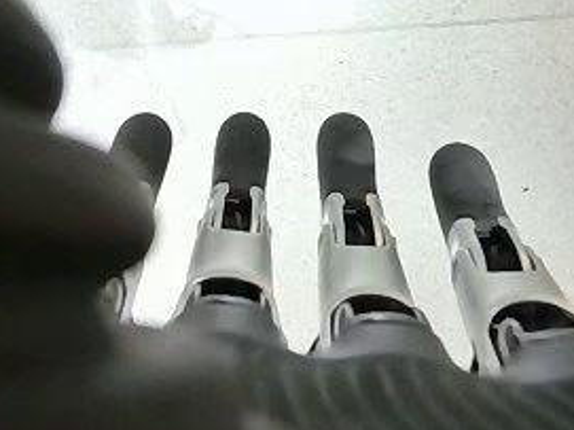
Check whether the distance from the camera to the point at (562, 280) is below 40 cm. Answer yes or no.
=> no
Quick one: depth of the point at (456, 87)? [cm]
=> 60.4
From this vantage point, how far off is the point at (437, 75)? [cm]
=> 59.5
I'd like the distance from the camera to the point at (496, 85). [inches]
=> 23.9
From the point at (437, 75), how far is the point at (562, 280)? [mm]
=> 295
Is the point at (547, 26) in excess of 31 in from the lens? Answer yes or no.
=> no
